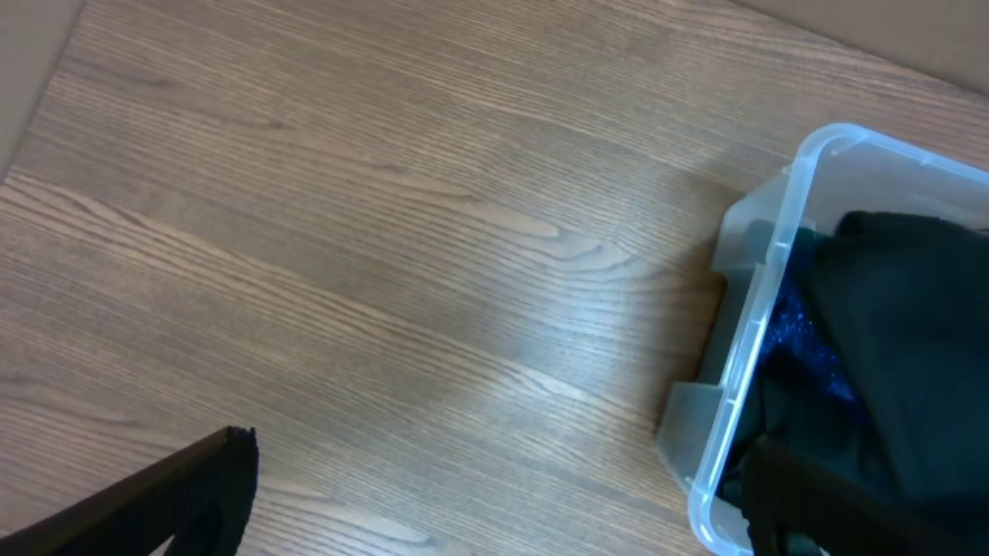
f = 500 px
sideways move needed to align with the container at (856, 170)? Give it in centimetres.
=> It comes to 24.5 centimetres to the right.
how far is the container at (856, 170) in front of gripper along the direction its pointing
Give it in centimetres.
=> 26.8 centimetres.
